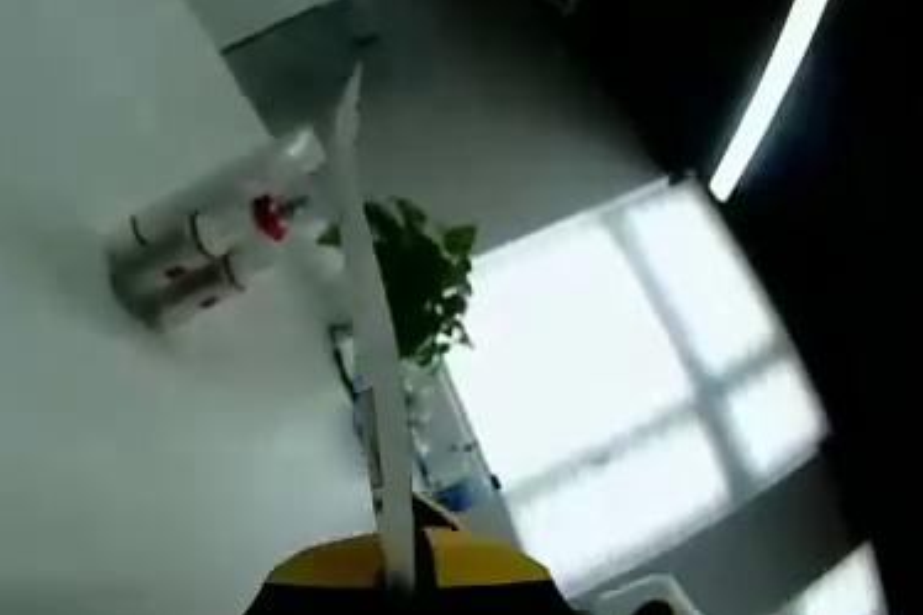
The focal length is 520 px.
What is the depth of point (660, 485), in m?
2.140
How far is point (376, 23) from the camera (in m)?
3.283
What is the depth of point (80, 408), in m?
0.265
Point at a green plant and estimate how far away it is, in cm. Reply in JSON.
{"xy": [423, 258], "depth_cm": 112.1}
